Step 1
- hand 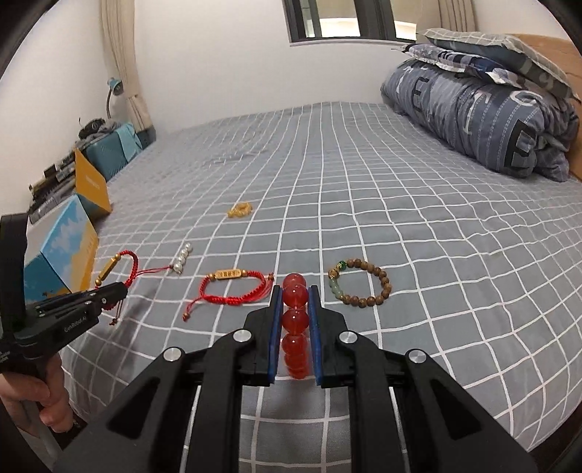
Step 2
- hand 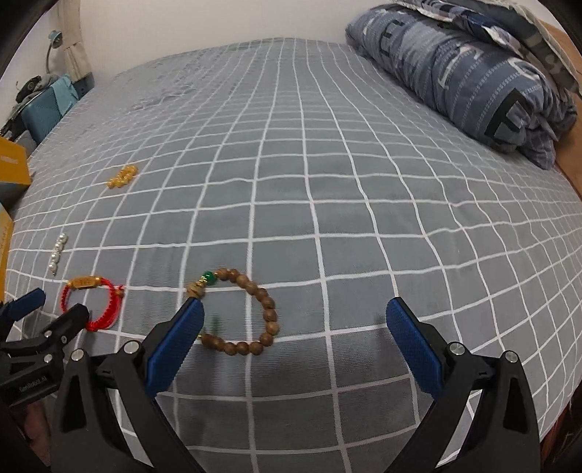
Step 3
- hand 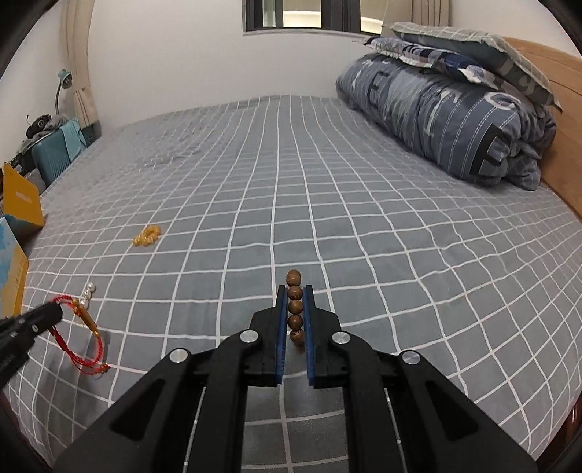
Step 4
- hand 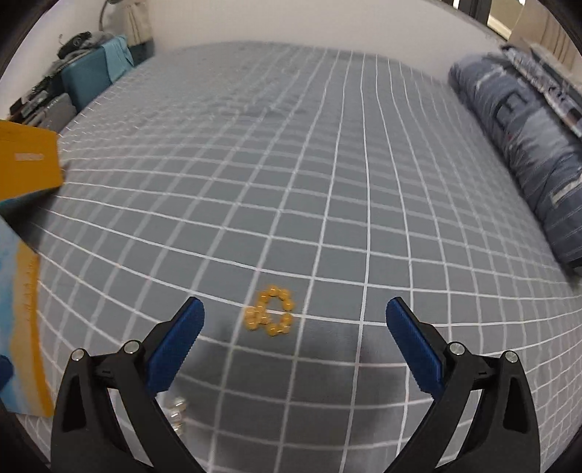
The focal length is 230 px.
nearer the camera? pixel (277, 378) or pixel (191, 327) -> Pixel (191, 327) is closer to the camera.
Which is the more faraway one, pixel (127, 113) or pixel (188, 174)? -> Pixel (127, 113) sits farther back.
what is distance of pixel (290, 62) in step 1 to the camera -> Around 92.7 centimetres.
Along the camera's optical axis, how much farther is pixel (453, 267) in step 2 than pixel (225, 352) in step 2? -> Looks like 3.1 centimetres.
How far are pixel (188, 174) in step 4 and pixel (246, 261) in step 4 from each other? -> Roughly 16.1 centimetres.
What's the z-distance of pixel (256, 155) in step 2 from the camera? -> About 23.4 centimetres.
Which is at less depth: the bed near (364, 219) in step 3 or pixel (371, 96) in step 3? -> Looks like the bed near (364, 219) in step 3.
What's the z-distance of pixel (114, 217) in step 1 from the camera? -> I'd estimate 46.3 centimetres.
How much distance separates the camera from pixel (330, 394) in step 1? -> Somewhere near 13.1 centimetres.
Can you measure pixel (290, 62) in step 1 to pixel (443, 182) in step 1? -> 103.5 centimetres or so.
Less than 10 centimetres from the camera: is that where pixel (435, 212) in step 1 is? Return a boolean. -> false
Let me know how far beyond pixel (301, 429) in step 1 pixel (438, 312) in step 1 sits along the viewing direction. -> Roughly 5.4 centimetres farther from the camera.
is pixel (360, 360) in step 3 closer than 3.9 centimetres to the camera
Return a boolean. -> false
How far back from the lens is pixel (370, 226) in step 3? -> 26.8 centimetres.
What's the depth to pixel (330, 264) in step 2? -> That's 15.4 centimetres.
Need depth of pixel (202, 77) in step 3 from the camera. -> Looks like 86.2 centimetres.
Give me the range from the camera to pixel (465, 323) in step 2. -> It's 12.2 centimetres away.
